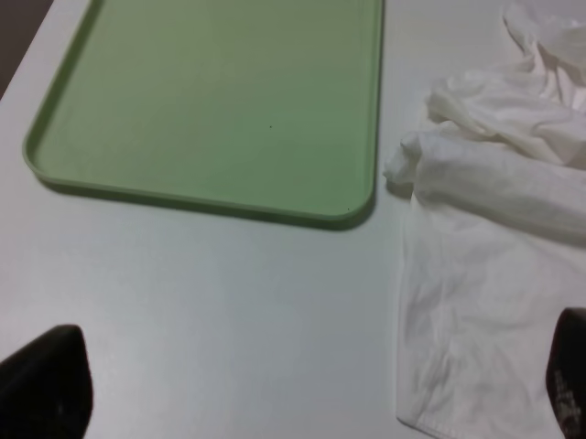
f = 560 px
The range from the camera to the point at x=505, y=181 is 398 mm.
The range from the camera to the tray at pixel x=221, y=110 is 463 mm.
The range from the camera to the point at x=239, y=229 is 409 mm.
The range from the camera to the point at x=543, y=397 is 363 mm.
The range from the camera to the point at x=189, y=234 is 404 mm.
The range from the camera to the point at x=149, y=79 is 474 mm.
